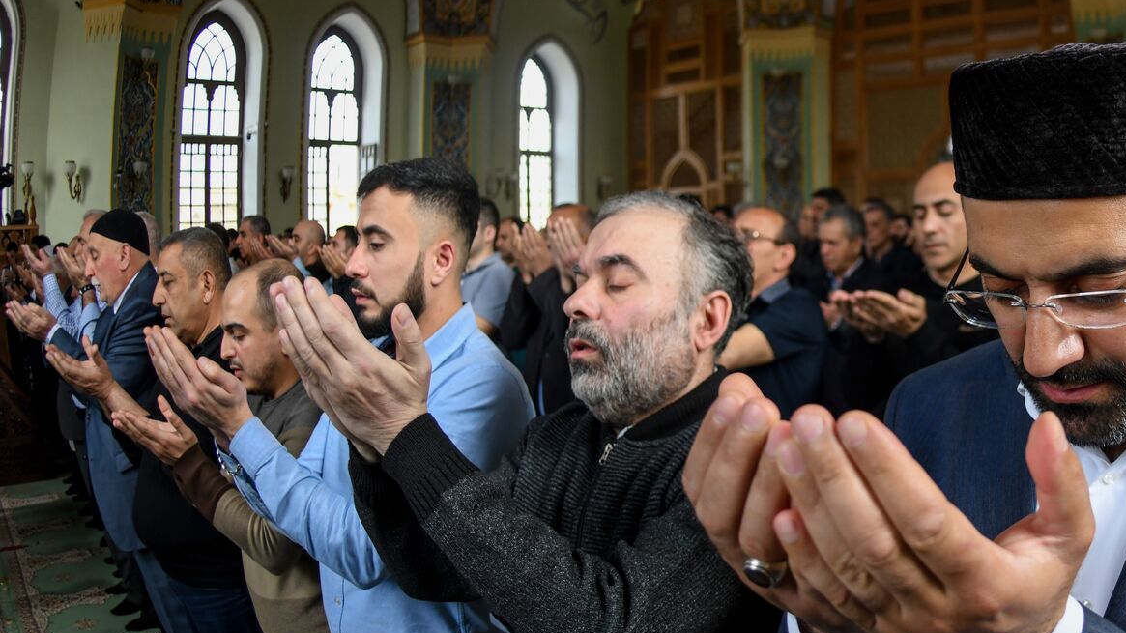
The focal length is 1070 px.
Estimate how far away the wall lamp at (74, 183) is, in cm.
831.2
